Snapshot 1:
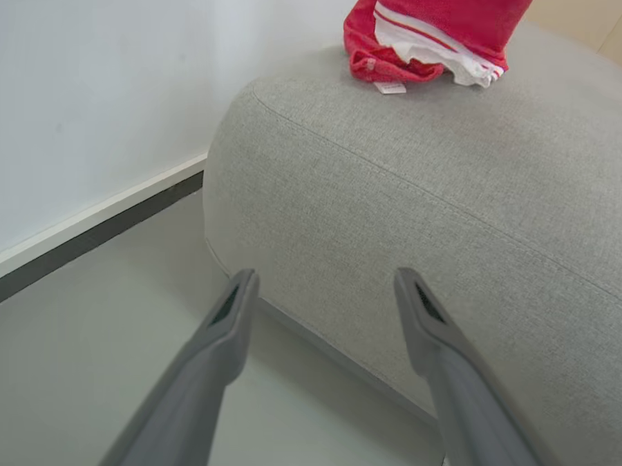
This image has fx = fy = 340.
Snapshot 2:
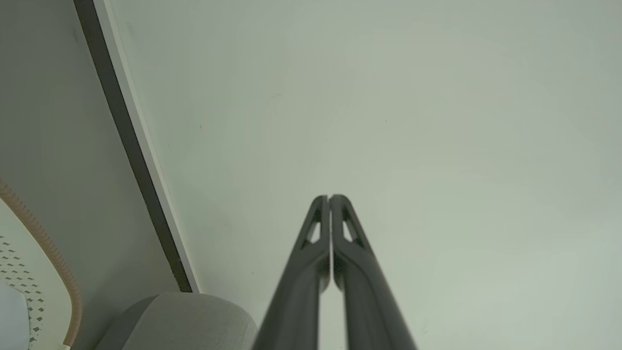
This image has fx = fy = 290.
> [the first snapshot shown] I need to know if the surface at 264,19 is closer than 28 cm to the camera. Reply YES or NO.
NO
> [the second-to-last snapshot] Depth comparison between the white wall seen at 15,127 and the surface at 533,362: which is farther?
the white wall seen at 15,127
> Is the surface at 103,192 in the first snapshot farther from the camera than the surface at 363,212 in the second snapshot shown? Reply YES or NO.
NO
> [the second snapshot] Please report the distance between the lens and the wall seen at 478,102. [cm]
59.8 cm
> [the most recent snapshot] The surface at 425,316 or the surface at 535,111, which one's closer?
the surface at 535,111
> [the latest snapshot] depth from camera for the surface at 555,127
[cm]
60.5 cm
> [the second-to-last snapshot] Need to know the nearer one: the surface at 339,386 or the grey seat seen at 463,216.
the grey seat seen at 463,216
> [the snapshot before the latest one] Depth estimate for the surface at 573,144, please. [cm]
31.8 cm
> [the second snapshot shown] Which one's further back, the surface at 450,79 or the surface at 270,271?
the surface at 270,271
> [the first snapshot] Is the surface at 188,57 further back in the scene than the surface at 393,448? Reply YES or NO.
YES
